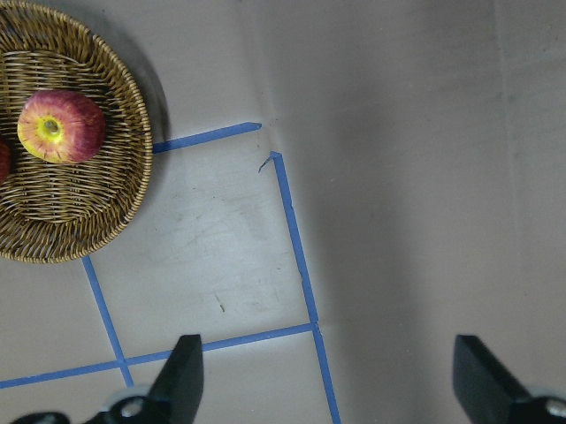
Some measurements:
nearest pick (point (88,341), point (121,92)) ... Point (121,92)
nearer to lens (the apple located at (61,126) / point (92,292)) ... The apple located at (61,126)
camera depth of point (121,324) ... 19 inches
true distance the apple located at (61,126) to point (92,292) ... 8 inches
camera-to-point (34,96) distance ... 14 inches
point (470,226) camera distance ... 17 inches
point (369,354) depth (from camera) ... 19 inches
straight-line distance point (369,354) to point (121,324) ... 11 inches
